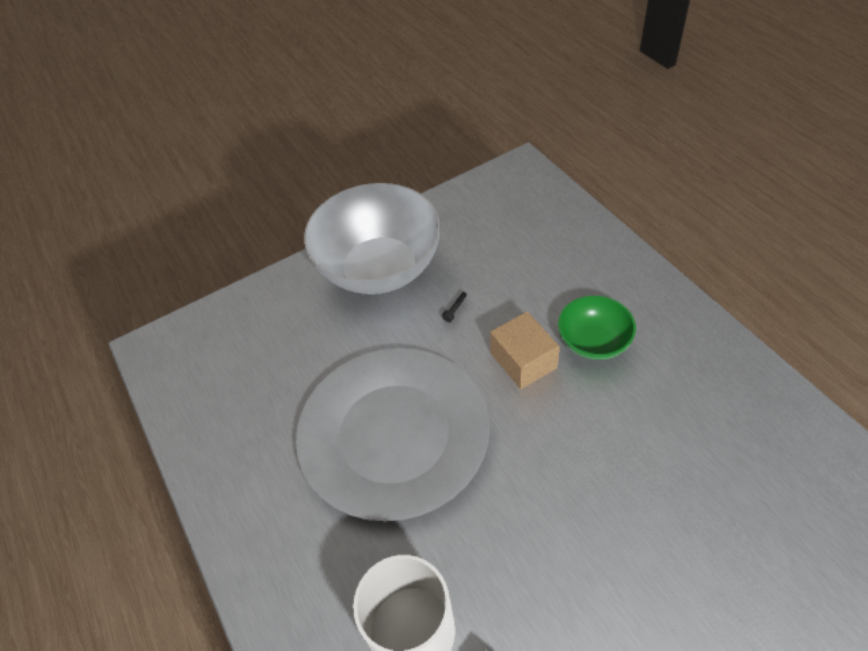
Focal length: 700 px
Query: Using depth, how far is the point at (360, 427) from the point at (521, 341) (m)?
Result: 0.206 meters
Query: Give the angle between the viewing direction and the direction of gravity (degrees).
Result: 37°
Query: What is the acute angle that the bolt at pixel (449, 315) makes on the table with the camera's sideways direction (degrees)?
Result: 58°
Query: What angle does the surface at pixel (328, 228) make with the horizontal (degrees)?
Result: 62°
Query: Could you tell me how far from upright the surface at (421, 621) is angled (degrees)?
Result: 90°
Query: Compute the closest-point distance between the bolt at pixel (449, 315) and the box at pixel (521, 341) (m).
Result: 0.065 meters
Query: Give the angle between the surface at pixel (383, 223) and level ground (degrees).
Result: 49°
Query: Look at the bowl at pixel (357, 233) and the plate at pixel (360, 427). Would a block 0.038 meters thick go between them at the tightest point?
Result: Yes
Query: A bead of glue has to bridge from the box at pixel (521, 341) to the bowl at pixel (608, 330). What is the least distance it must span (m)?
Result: 0.017 meters
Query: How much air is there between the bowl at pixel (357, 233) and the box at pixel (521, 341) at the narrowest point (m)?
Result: 0.123 meters
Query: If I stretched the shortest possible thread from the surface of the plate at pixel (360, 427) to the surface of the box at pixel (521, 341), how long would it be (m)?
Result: 0.043 meters
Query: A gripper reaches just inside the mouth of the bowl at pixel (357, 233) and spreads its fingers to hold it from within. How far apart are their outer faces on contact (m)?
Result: 0.168 meters
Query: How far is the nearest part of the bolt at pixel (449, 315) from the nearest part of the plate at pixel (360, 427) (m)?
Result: 0.058 meters
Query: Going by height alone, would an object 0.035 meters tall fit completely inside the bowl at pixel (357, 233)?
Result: Yes
